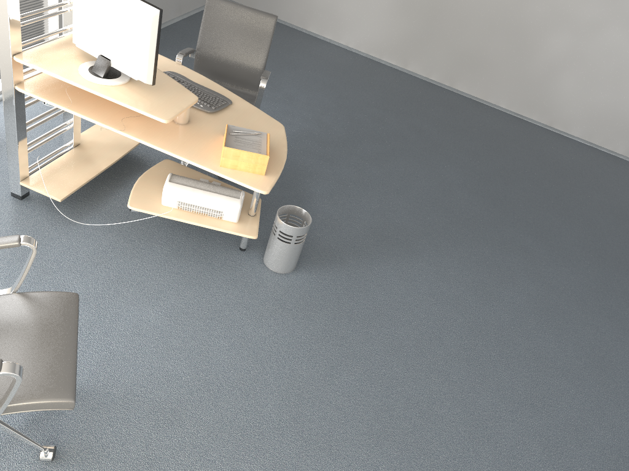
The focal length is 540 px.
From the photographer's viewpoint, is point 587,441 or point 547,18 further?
point 547,18

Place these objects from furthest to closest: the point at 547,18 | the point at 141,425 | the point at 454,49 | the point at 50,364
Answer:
the point at 454,49 > the point at 547,18 > the point at 141,425 > the point at 50,364

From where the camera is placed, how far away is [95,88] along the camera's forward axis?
261 cm

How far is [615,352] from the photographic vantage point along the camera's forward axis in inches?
142

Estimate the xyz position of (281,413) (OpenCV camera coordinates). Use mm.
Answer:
(-155, 840, 2564)

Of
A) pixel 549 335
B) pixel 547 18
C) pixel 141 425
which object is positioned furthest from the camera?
pixel 547 18

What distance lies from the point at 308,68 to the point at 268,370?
13.2ft

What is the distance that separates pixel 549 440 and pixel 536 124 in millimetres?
4579

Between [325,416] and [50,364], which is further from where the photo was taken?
[325,416]

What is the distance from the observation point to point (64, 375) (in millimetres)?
1825

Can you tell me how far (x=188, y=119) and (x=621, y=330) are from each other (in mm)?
3229

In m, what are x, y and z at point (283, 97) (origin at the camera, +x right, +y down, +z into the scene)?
(-0.30, -1.32, 5.18)

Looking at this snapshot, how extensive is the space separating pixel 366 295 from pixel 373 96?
3.08m

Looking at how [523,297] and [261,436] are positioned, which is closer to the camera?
[261,436]

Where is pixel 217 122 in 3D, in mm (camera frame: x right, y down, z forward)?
(-533, -624, 3001)

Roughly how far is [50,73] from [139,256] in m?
1.05

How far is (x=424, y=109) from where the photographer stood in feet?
19.4

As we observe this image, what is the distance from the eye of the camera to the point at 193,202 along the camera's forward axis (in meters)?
2.99

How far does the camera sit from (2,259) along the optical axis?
281 cm

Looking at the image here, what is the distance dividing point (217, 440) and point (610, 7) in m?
5.84

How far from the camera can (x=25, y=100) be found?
9.49 feet

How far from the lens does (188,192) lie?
2966mm

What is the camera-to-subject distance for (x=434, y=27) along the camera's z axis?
6306 mm
